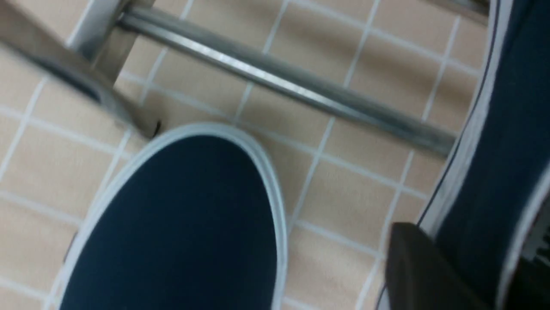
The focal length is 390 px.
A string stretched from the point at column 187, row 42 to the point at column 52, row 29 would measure 0.114 m.
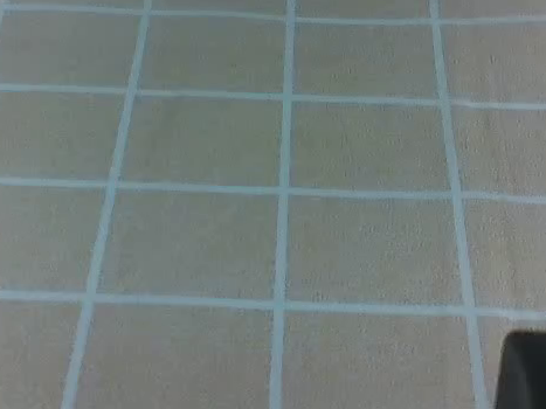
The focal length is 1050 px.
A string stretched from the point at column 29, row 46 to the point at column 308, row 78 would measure 0.084 m.
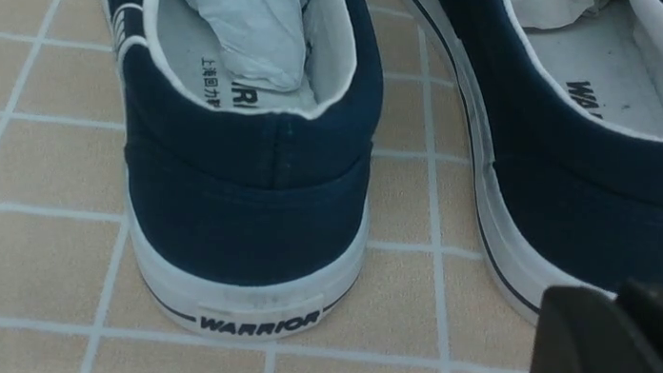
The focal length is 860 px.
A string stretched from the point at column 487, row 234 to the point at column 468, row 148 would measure 0.043 m.
